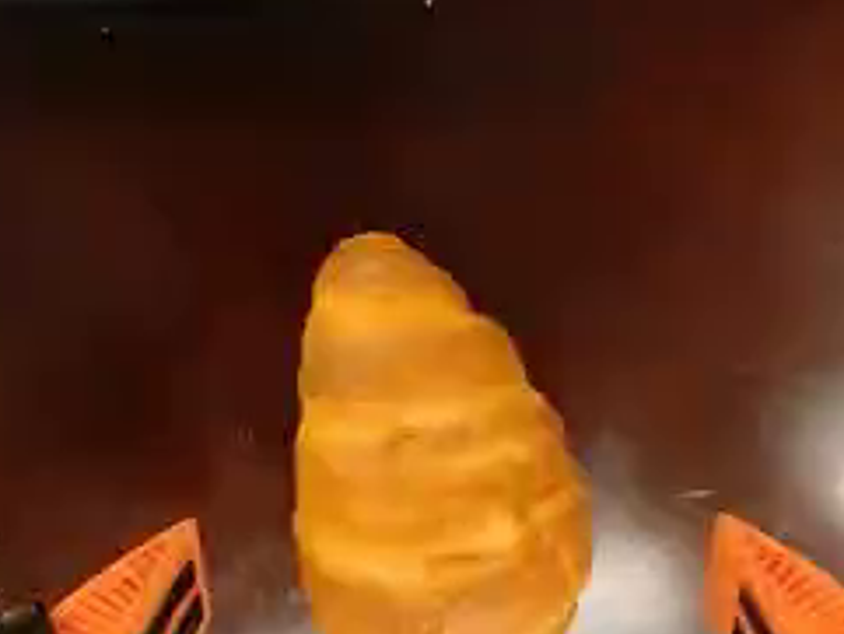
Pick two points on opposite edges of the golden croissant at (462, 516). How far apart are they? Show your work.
Physical span: about 6.3 cm
Endpoints: (295, 516), (586, 516)
Span in pixels = 586 - 295 = 291 px
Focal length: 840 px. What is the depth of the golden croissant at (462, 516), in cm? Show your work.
Distance from the camera = focal length * physical span / span in pixels = 840 * 6.3 / 291 = 18.2 cm
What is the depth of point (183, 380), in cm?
19.1
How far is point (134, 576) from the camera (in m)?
0.163
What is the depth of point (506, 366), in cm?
17.8
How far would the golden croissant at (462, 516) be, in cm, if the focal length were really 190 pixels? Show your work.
Distance from the camera = focal length * physical span / span in pixels = 190 * 6.3 / 291 = 4.1 cm
